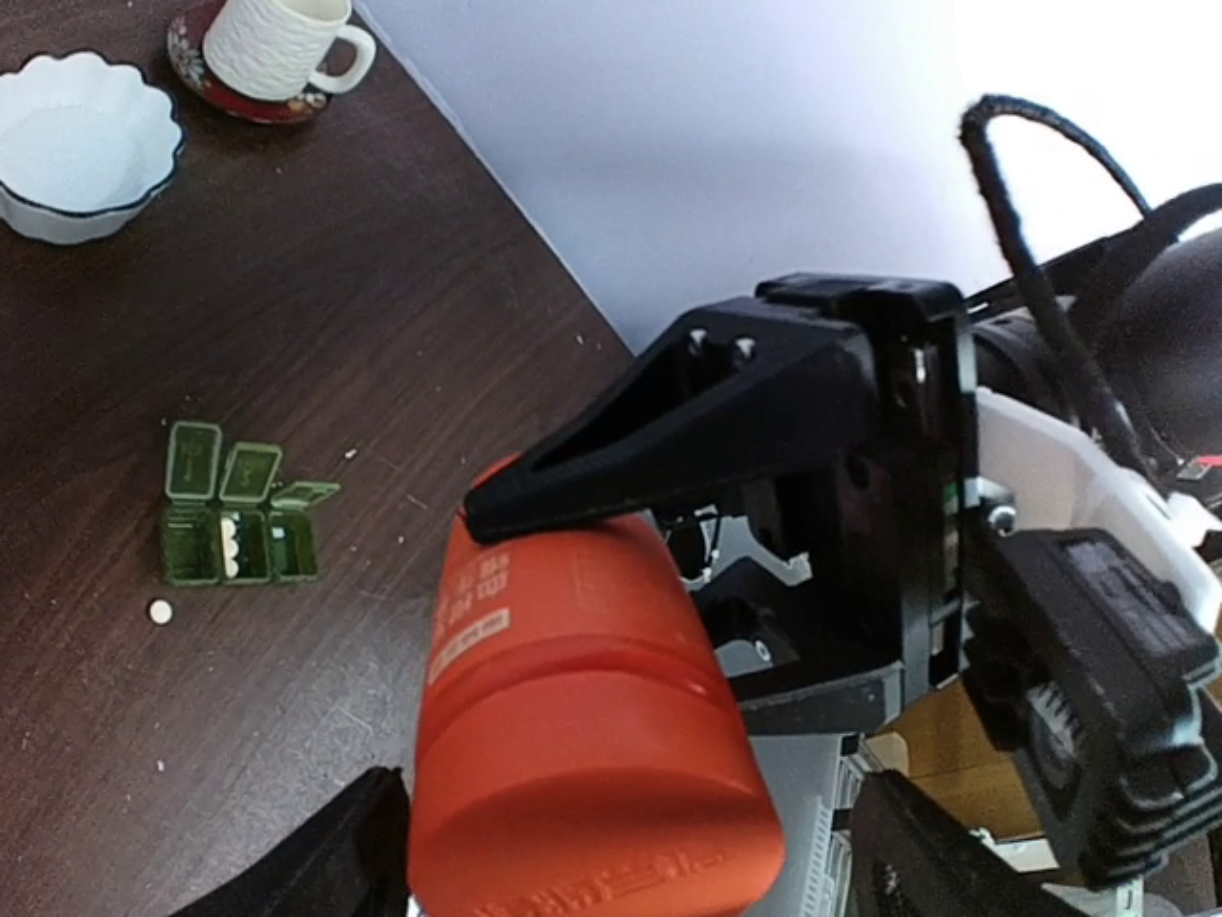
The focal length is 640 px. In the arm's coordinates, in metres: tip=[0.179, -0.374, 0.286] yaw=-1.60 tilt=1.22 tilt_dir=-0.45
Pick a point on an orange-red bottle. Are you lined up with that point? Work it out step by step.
Orange-red bottle: pixel (592, 784)
Spot straight below the gripper: (634, 811)
Offset right in the picture ≈ -0.028 m
Offset up in the picture ≈ 0.000 m
Picture right, in the arm's axes = (cos(yaw), sin(yaw)) = (cos(-1.60), sin(-1.60)) = (-0.029, -1.000)
Picture up, in the arm's axes = (-sin(yaw), cos(yaw)) = (1.000, -0.029)
Move = offset right × picture right + offset up × picture up = -0.028 × (-0.029, -1.000) + 0.000 × (1.000, -0.029) = (0.001, 0.028) m
Goal = tip + move = (0.179, -0.374) + (0.001, 0.028) = (0.180, -0.346) m
Length of the move = √(0.001² + 0.028²) = 0.028 m
Lined up (within 0.02 m)? 0.028 ≥ 0.02, so no
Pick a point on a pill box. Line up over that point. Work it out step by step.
Pill box: pixel (273, 526)
Spot straight below the gripper: (634, 811)
Offset right in the picture ≈ -0.007 m
Offset up in the picture ≈ 0.146 m
Picture right, in the arm's axes = (cos(yaw), sin(yaw)) = (cos(-1.60), sin(-1.60)) = (-0.029, -1.000)
Picture up, in the arm's axes = (-sin(yaw), cos(yaw)) = (1.000, -0.029)
Move = offset right × picture right + offset up × picture up = -0.007 × (-0.029, -1.000) + 0.146 × (1.000, -0.029) = (0.146, 0.003) m
Goal = tip + move = (0.179, -0.374) + (0.146, 0.003) = (0.325, -0.371) m
Length of the move = √(0.146² + 0.003²) = 0.146 m
Lined up before moving (within 0.02 m)? 0.146 ≥ 0.02, so no
